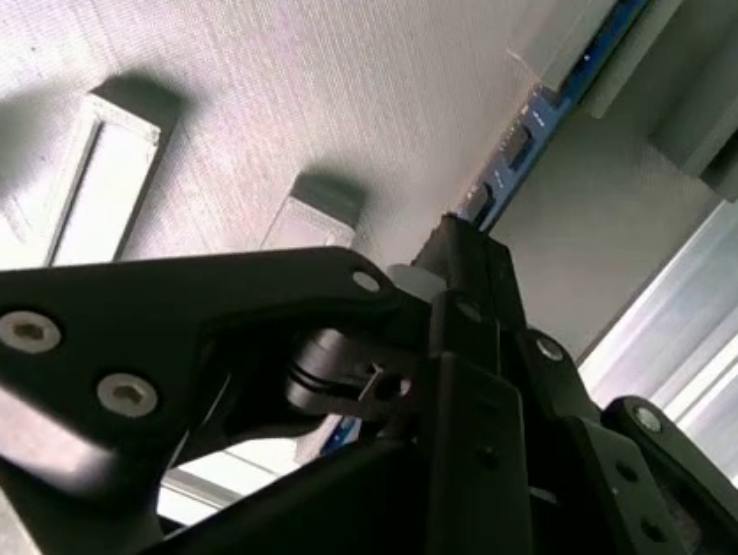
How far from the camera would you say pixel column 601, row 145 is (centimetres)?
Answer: Around 16.4 cm.
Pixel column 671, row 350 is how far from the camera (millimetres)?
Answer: Roughly 195 mm from the viewpoint.
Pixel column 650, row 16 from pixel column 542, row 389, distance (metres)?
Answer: They're about 0.072 m apart.
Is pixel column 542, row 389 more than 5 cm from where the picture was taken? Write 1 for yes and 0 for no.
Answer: 1
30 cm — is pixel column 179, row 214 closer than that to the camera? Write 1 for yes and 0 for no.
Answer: 1
